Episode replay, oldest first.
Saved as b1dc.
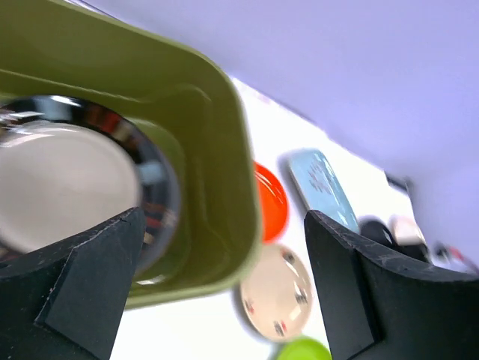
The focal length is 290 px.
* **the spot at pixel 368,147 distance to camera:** 82 centimeters
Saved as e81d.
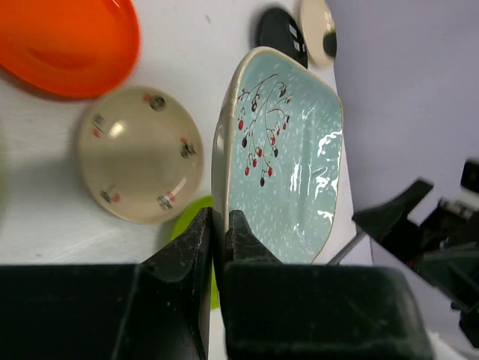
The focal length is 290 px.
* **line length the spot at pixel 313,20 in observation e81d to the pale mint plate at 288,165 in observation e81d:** 55 centimeters
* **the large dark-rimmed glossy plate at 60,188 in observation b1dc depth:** 31 centimeters
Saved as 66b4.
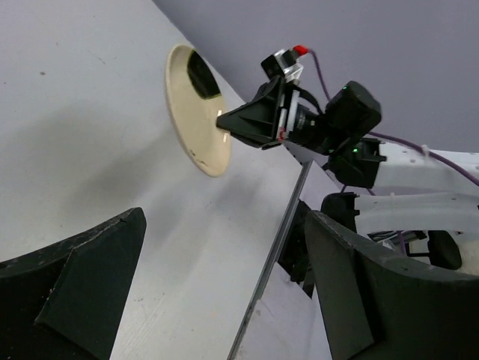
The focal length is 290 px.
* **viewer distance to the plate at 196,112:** 36 centimeters
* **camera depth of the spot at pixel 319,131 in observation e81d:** 23 centimeters
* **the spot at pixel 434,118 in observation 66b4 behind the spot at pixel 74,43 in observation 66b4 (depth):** 18 centimeters
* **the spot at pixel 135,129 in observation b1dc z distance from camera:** 36 centimeters
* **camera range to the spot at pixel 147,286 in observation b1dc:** 36 centimeters
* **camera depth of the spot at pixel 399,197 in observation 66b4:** 53 centimeters
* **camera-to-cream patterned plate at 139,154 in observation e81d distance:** 33 centimeters
